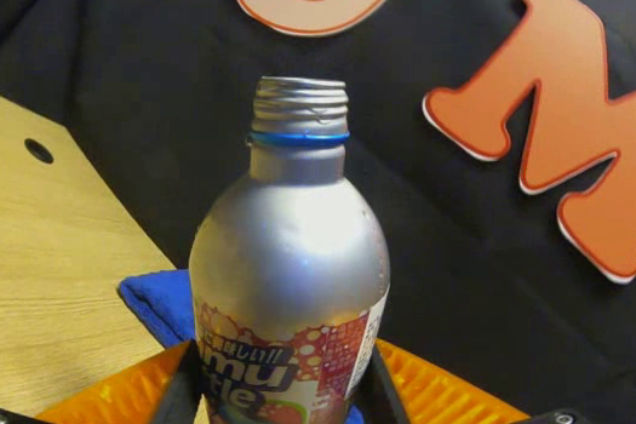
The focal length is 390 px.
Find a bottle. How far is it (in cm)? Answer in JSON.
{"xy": [290, 256], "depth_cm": 9.3}
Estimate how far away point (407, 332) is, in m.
0.40
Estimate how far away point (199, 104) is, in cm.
51.5
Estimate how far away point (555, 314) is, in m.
0.32
